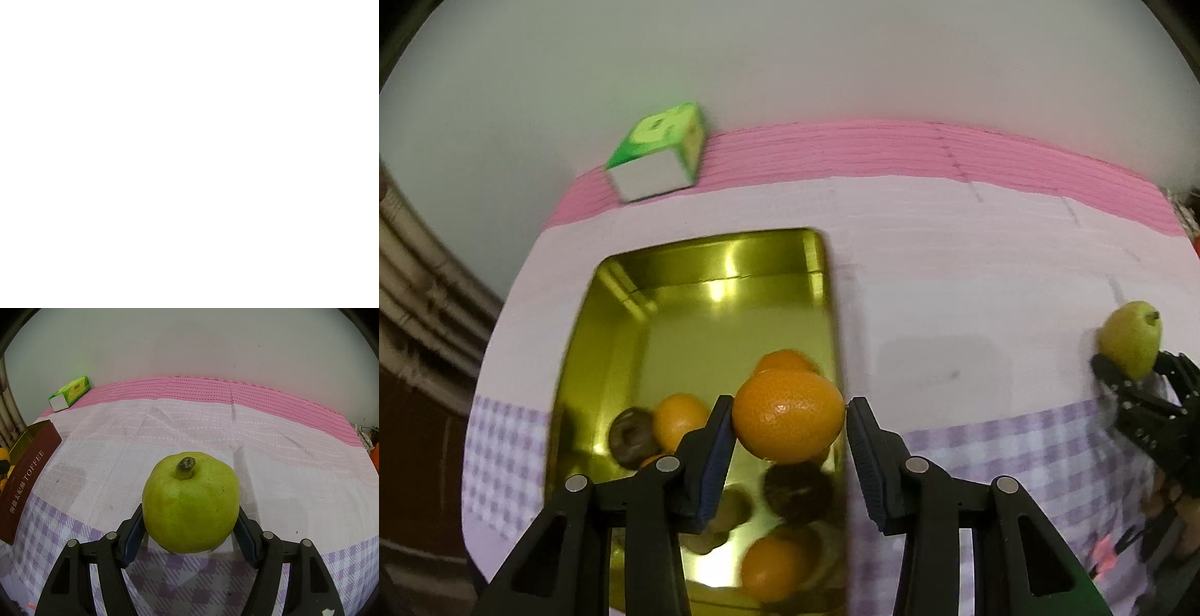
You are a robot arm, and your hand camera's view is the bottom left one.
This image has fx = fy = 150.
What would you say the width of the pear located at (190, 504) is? 6 cm
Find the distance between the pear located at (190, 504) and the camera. 7 cm
